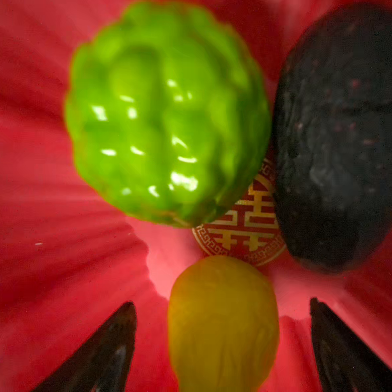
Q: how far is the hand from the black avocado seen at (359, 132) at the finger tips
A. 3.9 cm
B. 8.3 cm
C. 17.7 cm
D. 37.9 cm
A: B
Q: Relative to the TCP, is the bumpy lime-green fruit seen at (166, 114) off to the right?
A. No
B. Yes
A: A
